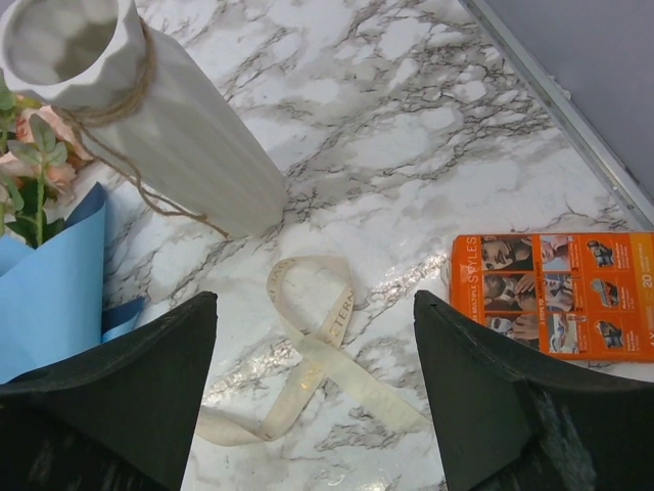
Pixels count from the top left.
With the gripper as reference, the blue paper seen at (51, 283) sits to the left.
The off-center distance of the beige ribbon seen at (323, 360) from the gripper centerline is 0.1 cm to the right.
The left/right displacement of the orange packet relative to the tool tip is 19.7 cm to the right.
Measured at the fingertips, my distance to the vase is 18.7 cm.
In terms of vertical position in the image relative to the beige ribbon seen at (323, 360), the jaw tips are further up.
